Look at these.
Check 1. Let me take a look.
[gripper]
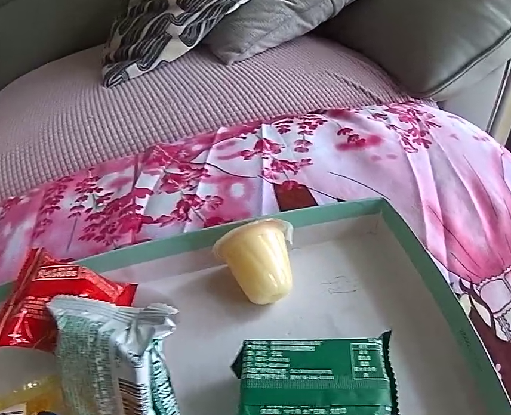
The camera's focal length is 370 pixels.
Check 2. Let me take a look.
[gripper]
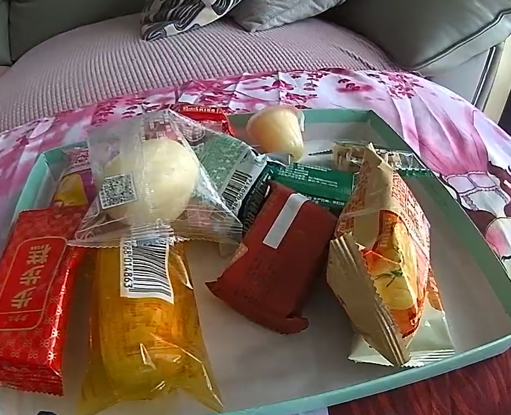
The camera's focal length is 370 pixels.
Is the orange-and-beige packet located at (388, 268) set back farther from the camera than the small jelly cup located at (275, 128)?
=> no
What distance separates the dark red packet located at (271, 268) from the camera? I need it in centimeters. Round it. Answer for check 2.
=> Around 18 cm.
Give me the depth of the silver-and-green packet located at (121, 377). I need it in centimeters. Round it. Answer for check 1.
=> I'd say 13 cm.
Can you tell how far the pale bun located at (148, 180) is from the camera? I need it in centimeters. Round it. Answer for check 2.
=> I'd say 17 cm.
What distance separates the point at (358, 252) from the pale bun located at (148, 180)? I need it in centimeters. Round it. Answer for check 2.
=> My estimate is 10 cm.
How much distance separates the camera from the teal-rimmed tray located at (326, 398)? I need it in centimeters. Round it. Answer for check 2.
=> That's 14 cm.
